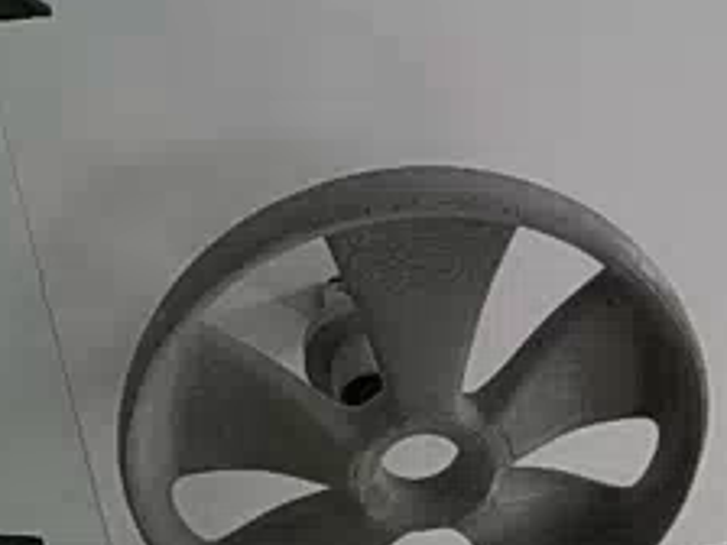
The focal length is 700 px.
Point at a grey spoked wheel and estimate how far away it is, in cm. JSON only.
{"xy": [417, 225], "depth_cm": 30.0}
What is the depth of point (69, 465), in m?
0.504
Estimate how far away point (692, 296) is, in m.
0.521
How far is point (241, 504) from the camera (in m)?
0.541
